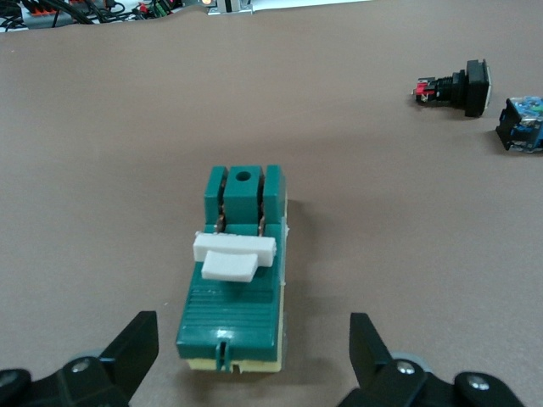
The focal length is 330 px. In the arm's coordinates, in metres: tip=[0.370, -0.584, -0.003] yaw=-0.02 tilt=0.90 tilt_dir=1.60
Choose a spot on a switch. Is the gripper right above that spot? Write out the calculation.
Switch: at (234, 315)
Where the gripper would land: (253, 331)
Gap right in the picture ≈ -0.006 m
Gap up in the picture ≈ -0.003 m
Picture right, in the arm's axes = (cos(yaw), sin(yaw)) = (cos(-0.02), sin(-0.02)) = (1.000, -0.020)
Picture up, in the arm's axes = (-sin(yaw), cos(yaw)) = (0.020, 1.000)
Move = gap right · picture right + gap up · picture up = -0.006 · (1.000, -0.020) + (-0.003) · (0.020, 1.000) = (-0.006, -0.003) m
Target = tip + move = (0.370, -0.584) + (-0.006, -0.003) = (0.364, -0.587) m
Distance to move = √((-0.006)² + (-0.003)²) = 0.007 m
Lined up (within 0.02 m)? 0.007 < 0.02, so yes
